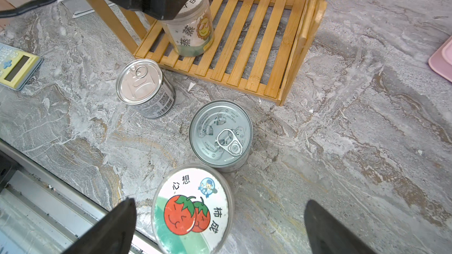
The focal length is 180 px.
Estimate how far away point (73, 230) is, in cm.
27.1
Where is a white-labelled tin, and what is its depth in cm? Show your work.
Pixel: (144, 87)
Edges: (133, 108), (160, 69)
Apparent size = √((160 − 133)² + (108 − 69)²) = 47 px
Real size ≈ 6.8 cm
Distance = focal length × real size ÷ apparent size = 180 × 6.8 ÷ 47 = 26.0 cm
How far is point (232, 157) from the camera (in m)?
0.199
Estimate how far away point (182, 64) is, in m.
0.327
